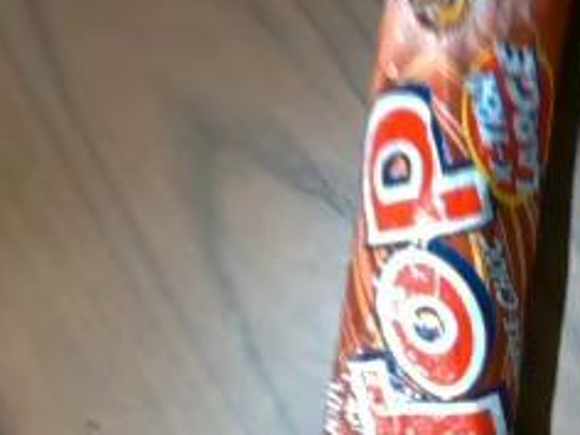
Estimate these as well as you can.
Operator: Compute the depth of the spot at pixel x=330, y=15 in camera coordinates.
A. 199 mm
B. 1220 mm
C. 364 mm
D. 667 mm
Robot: A
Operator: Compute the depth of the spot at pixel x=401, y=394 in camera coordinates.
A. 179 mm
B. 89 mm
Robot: A
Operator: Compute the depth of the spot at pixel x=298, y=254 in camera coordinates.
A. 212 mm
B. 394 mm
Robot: A
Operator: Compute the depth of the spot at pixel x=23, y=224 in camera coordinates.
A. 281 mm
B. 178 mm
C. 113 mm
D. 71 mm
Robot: A
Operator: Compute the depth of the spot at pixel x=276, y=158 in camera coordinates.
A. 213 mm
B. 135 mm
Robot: A
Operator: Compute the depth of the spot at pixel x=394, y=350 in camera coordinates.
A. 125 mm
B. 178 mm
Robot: B
